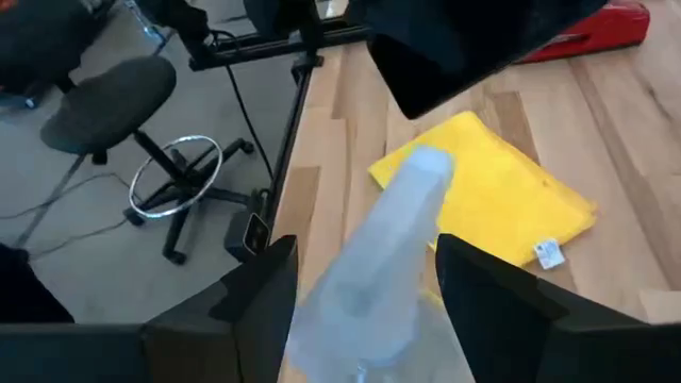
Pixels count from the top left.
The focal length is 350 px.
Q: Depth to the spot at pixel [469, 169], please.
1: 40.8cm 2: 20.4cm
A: 1
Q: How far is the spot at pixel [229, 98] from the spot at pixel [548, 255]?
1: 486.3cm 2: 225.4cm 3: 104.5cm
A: 2
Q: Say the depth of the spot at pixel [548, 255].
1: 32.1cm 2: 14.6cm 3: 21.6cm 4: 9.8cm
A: 1
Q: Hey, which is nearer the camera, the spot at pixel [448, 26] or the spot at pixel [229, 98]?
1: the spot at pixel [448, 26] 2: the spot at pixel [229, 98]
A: 1
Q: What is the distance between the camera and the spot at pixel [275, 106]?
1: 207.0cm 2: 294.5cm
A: 1
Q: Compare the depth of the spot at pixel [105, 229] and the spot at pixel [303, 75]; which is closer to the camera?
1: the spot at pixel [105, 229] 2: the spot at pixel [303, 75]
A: 2
